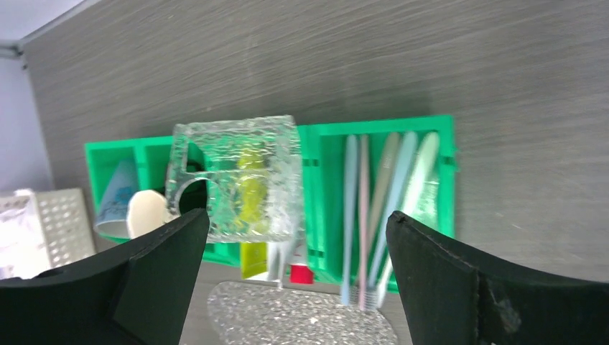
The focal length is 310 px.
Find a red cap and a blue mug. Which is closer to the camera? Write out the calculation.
Red cap: at (301, 274), depth ≈ 32.5 cm
Blue mug: at (110, 219), depth ≈ 39.9 cm
Comparison: 32.5 < 39.9
Answer: red cap
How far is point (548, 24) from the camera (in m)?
0.259
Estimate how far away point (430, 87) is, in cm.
30.6
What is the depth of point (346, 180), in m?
0.333
